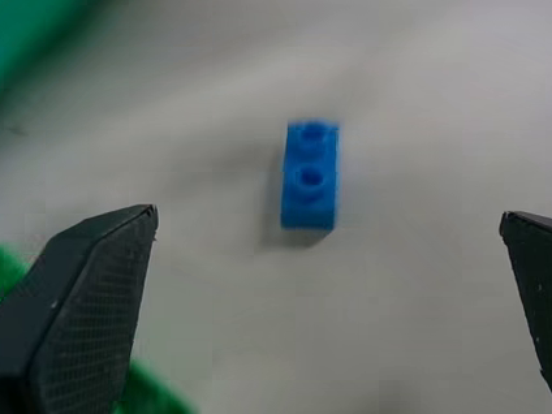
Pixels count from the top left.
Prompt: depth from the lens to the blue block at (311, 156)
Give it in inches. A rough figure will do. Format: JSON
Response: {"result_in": 6}

